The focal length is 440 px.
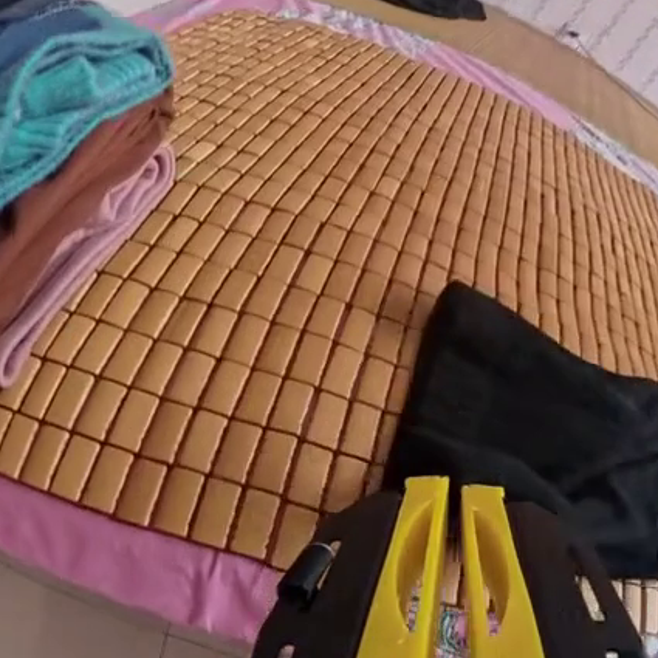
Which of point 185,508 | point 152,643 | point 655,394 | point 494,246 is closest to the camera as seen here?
point 185,508

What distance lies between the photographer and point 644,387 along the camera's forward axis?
349 mm

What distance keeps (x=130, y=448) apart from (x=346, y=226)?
9.95 inches

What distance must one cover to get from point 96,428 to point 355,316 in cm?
19.6

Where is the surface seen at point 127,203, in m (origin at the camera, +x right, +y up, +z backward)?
(-0.166, 0.109, -0.352)

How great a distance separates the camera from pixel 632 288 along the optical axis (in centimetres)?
48.2

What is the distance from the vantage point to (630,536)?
253 millimetres

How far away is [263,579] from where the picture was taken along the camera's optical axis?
225 mm

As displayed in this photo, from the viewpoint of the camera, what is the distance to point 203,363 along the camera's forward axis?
29.9cm

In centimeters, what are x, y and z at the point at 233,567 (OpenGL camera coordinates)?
(-6.2, -12.9, -22.6)

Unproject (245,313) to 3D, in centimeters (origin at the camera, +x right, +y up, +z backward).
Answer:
(-6.1, 1.3, -32.8)

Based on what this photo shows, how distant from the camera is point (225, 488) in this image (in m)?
0.248

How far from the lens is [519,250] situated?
453 mm

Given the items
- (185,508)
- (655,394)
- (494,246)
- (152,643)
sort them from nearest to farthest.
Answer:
1. (185,508)
2. (655,394)
3. (494,246)
4. (152,643)

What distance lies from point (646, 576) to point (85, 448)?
41.9 centimetres

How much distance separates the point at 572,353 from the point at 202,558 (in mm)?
334

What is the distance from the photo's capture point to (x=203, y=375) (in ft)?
0.963

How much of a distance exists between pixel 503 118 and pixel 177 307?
62.2 cm

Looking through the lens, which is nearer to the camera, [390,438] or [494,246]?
[390,438]

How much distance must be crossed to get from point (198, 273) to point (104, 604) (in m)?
0.602

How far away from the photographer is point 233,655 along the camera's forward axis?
574 mm

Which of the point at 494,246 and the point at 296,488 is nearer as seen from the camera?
the point at 296,488

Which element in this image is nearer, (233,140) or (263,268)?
(263,268)
